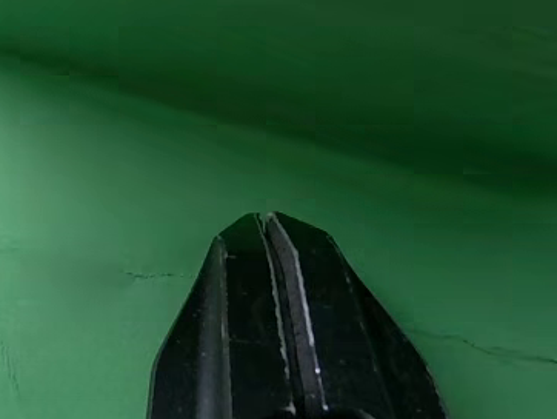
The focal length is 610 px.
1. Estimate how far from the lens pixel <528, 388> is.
about 9.7 centimeters
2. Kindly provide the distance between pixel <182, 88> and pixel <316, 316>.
about 5.4 centimeters
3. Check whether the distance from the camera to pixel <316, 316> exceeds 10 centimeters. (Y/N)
N
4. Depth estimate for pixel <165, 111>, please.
about 10.8 centimeters
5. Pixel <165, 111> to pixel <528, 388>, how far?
about 7.5 centimeters
